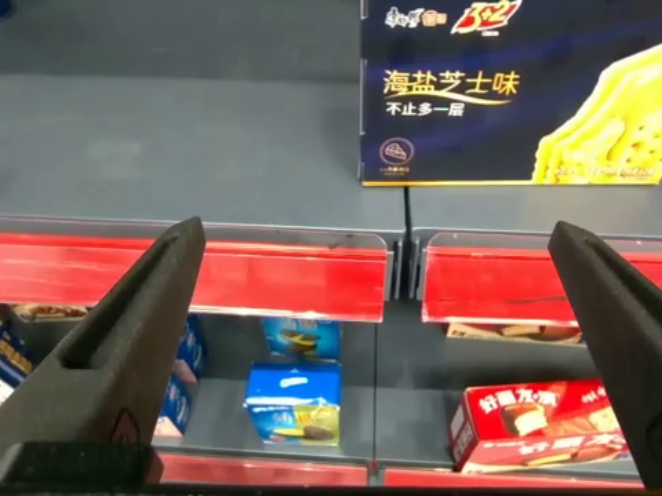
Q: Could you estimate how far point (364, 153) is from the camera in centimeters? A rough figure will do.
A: 22
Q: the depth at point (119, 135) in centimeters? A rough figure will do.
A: 28
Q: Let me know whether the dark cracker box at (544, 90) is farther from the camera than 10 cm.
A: yes
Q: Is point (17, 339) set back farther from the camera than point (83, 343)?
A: yes
